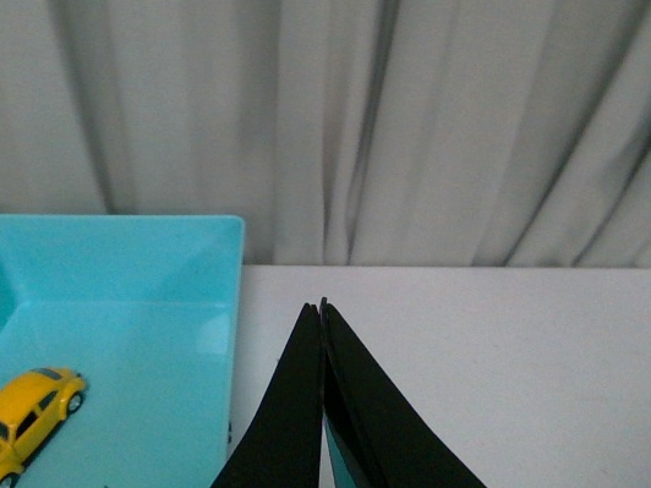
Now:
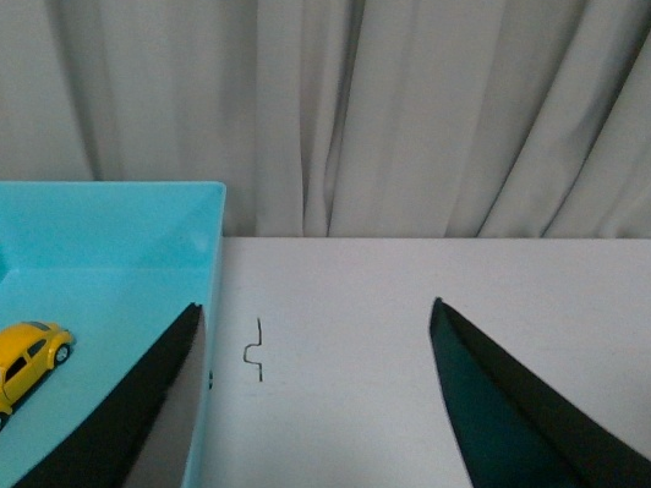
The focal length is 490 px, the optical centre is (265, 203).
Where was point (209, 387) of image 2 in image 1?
[228, 441]
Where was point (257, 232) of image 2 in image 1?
[275, 261]
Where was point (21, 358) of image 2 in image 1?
[32, 413]
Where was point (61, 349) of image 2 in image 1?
[74, 397]
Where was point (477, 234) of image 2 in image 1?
[506, 263]
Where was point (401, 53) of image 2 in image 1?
[434, 81]
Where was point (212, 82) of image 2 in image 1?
[231, 110]
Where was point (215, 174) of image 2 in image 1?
[233, 202]
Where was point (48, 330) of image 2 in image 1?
[59, 379]
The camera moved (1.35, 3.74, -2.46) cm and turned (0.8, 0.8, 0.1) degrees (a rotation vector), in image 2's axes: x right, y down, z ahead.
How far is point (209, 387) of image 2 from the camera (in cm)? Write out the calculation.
Same point in image 1: (228, 441)
Lens distortion: small
Without the rotation = (228, 441) rotated by (-0.8, -0.8, -0.1) degrees = (221, 450)
Parallax in y = 450 - 387 = 63 px
Pixels from centre = 450 - 203 = 247 px
Depth = (focal length * move down - pixels from centre * move ahead) / parallax = (490 * 3.74 - 247 * (-2.46)) / 63 = (1832.6 - (-607.62)) / 63 = 2440.22 / 63 = 38.7 cm
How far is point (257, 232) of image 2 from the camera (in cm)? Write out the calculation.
Same point in image 1: (275, 261)
Lens distortion: small
Without the rotation = (275, 261) rotated by (-0.8, -0.8, -0.1) degrees = (268, 268)
Parallax in y = 268 - 232 = 36 px
Pixels from centre = 268 - 203 = 65 px
Depth = (focal length * move down - pixels from centre * move ahead) / parallax = (490 * 3.74 - 65 * (-2.46)) / 36 = (1832.6 - (-159.9)) / 36 = 1992.5 / 36 = 55.3 cm
